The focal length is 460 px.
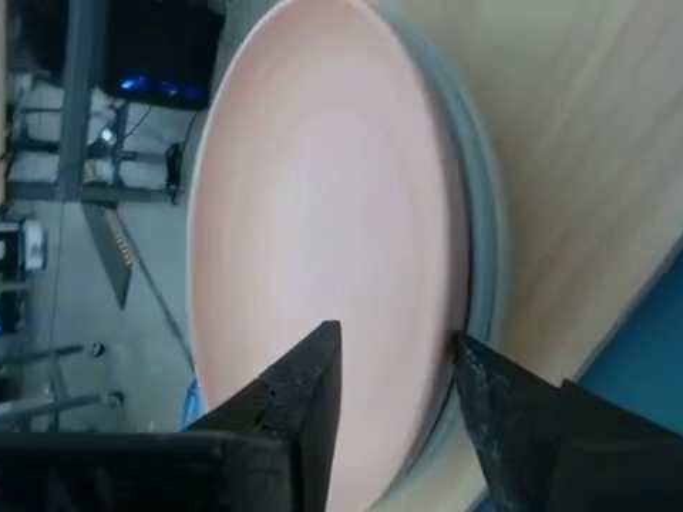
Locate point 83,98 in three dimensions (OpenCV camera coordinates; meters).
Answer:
(-1.181, -0.719, 2.114)

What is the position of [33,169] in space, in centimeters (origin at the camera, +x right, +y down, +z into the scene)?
(-153.4, -42.8, 229.8)

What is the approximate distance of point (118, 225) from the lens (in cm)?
315.6

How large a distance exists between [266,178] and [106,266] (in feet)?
11.837

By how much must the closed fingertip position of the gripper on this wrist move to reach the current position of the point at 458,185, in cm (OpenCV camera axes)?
(2.0, -3.8, 1.5)

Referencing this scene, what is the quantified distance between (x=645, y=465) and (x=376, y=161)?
13.5 centimetres

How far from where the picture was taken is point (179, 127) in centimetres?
242.3

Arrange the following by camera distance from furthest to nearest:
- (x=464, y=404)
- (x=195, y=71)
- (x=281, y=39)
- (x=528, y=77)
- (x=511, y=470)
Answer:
(x=195, y=71) > (x=281, y=39) > (x=528, y=77) > (x=464, y=404) > (x=511, y=470)

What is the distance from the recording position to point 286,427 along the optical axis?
0.199ft

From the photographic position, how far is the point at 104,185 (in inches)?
96.28

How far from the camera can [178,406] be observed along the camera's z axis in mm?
2546

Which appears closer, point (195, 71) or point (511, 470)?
point (511, 470)

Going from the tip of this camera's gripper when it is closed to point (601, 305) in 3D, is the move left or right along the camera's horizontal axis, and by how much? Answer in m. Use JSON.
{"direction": "right", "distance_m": 0.066}

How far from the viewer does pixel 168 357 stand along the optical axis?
8.606ft

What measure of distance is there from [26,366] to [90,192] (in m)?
2.024

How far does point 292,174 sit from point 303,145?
0.015 meters

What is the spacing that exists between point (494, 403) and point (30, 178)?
8.668 feet

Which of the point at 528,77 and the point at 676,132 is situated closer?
the point at 676,132

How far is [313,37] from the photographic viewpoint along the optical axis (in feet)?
0.574

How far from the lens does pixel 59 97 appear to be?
230.3 centimetres

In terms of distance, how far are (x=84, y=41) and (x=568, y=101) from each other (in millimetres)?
2311

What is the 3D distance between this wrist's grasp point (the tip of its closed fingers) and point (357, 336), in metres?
0.066

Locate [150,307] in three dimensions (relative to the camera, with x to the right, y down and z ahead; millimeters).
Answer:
(-1158, 315, 2797)

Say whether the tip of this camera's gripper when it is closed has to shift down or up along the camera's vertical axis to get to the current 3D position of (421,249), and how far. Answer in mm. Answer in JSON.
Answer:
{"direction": "up", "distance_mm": 21}

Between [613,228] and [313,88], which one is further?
[313,88]

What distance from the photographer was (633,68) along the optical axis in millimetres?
133

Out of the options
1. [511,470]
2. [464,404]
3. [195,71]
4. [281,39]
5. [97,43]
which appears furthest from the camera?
[195,71]
